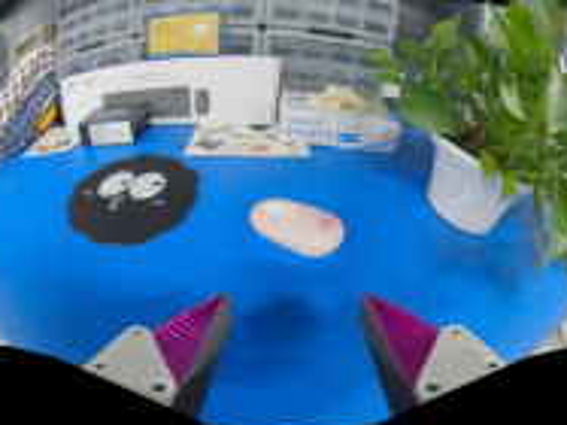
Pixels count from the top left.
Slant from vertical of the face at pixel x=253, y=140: 87°
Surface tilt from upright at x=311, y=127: 1°
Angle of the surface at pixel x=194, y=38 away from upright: 1°
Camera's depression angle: 40°
